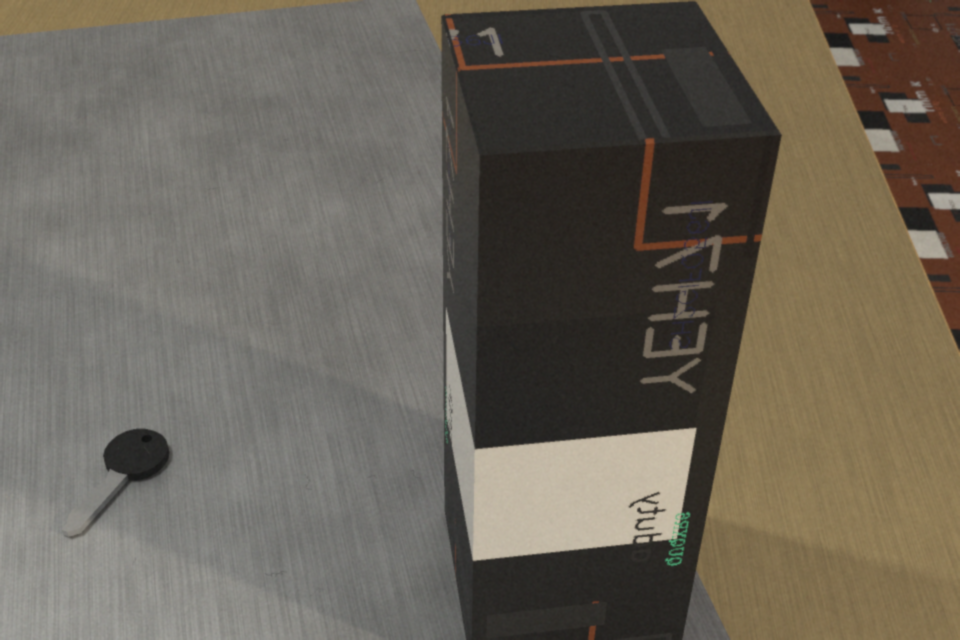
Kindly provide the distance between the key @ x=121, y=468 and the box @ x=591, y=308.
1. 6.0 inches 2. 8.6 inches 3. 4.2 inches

2

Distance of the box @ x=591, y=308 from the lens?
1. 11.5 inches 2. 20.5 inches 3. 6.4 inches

1

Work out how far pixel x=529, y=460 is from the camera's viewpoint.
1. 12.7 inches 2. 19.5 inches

1

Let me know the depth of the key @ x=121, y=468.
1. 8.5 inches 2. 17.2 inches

2

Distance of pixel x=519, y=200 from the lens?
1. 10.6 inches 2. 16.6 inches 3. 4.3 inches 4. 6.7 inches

1

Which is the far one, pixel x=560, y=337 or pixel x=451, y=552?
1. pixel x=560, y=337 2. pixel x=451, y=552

2

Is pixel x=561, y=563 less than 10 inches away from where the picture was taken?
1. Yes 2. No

2

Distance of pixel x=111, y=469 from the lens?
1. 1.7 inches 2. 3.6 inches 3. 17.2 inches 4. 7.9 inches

3

